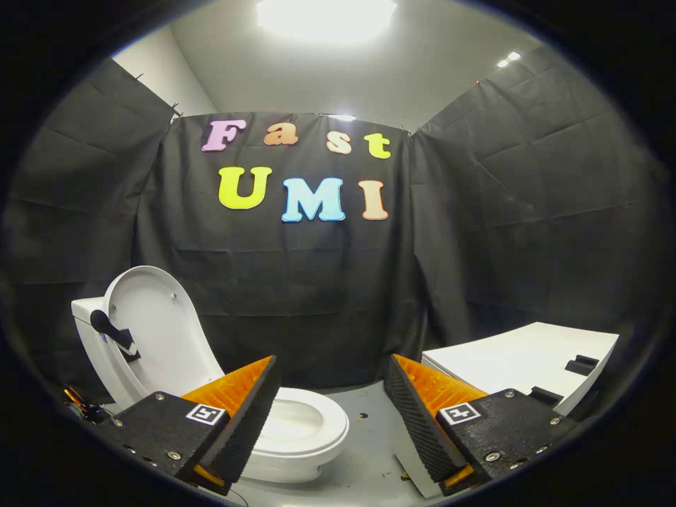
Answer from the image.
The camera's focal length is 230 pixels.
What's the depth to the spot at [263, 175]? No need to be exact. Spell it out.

one hundred thirty-seven centimetres

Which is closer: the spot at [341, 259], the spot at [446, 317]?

the spot at [446, 317]

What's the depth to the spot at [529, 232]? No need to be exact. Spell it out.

seventy centimetres

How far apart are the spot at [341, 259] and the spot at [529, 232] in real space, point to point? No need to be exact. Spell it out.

one hundred one centimetres

